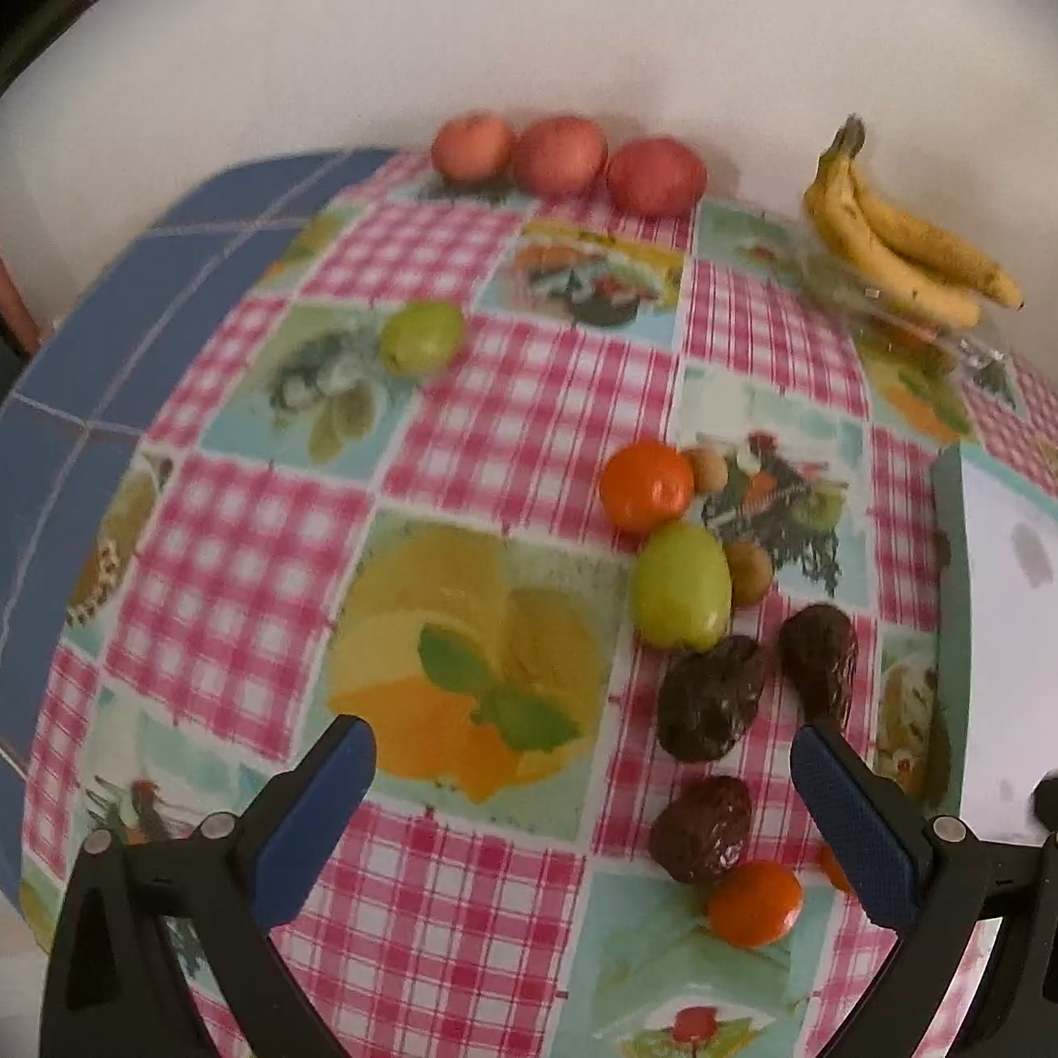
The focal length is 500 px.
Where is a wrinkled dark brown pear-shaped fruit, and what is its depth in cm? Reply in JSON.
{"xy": [816, 640], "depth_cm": 18.1}
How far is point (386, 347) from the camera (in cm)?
20.7
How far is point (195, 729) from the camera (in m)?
0.160
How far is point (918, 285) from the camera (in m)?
0.242
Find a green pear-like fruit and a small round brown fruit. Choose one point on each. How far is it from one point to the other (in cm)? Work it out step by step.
Green pear-like fruit: pixel (681, 592), depth ~ 17.5 cm
Small round brown fruit: pixel (749, 563), depth ~ 19.4 cm
Offset across the image ~ 3.4 cm
Depth offset = 19.4 - 17.5 = 1.9 cm
Distance = sqrt(offset across the image**2 + depth offset**2) = sqrt(3.4**2 + 1.9**2) = 3.9 cm
